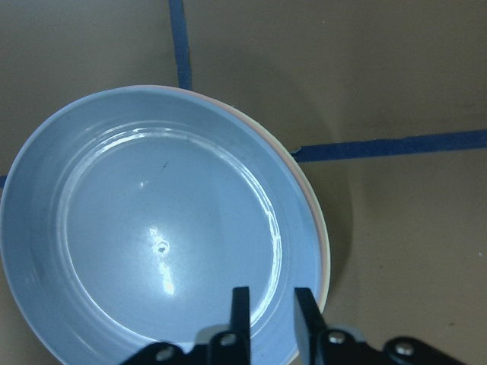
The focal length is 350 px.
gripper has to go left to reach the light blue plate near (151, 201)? Yep.
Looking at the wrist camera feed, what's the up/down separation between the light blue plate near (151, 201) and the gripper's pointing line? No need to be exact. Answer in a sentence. In the eye-in-hand camera, the up/down gap between the gripper's aim and the light blue plate near (151, 201) is 4 cm up.
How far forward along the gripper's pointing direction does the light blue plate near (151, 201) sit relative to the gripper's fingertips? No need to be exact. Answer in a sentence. The remaining forward travel before the fingers are even with the light blue plate near (151, 201) is 8 cm.
